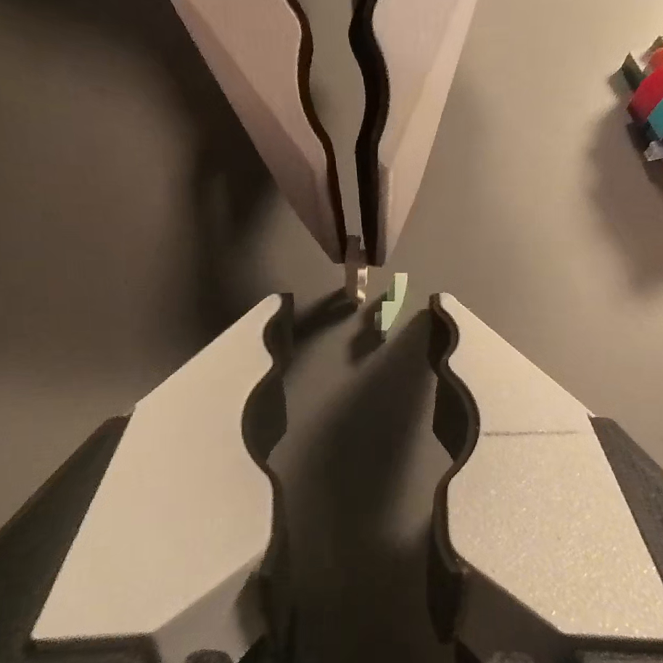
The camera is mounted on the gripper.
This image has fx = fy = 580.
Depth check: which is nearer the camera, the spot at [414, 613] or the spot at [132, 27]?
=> the spot at [414, 613]
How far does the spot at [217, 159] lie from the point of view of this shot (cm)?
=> 17.6 cm
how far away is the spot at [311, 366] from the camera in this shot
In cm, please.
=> 15.3 cm
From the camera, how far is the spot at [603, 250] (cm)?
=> 15.7 cm
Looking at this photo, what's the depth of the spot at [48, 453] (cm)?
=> 15.1 cm
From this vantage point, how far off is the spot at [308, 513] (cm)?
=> 14.1 cm
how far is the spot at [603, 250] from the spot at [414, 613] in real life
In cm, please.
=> 10.7 cm
